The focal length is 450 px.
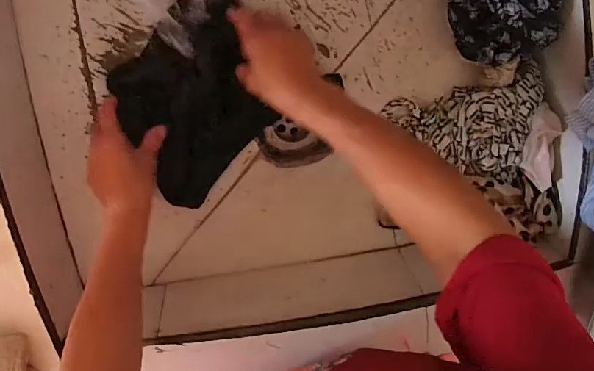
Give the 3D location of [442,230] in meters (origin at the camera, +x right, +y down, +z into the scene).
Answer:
(0.113, 0.033, 0.334)

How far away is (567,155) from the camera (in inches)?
21.04

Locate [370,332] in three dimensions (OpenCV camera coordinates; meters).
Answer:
(0.086, 0.163, 0.485)

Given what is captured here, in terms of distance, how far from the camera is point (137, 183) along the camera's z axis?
1.458 ft

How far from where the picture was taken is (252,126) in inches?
22.06

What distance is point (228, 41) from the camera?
0.50 m

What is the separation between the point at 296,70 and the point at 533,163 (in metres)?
0.35

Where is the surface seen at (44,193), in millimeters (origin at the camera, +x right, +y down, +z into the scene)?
(-320, 8, 513)

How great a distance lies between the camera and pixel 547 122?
521 mm

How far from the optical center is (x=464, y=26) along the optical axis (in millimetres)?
494

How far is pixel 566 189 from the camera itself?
545mm

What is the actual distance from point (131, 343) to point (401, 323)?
0.30 m

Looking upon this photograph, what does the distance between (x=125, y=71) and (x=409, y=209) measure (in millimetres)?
381

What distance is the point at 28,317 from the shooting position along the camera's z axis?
435 millimetres

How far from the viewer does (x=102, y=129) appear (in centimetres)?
45.8
